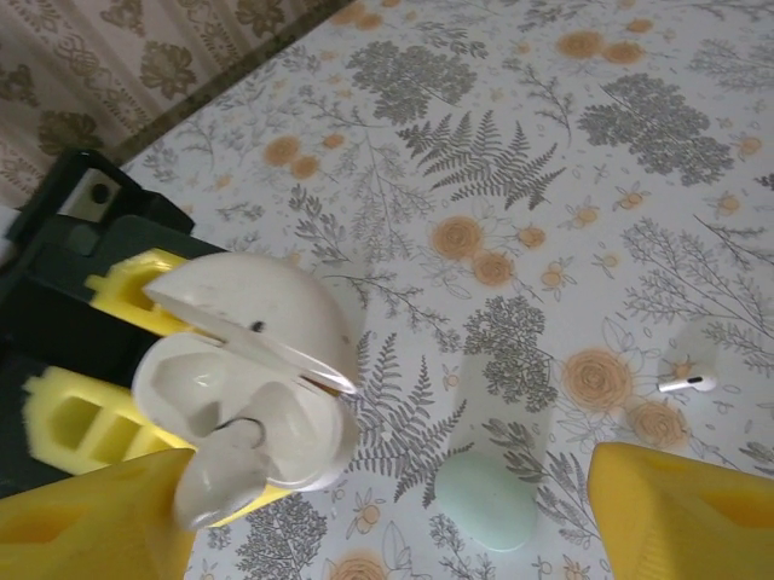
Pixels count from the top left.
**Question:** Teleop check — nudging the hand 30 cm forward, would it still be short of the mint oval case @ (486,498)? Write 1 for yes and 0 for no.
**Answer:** 0

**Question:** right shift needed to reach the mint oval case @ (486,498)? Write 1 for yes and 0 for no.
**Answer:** 1

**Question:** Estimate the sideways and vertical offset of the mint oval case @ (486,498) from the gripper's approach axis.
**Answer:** right 5.4 cm, then down 14.5 cm

